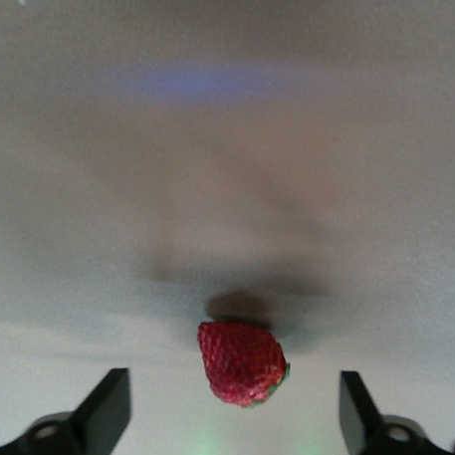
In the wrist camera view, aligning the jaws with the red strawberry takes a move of 3 mm to the right and 15 mm up.
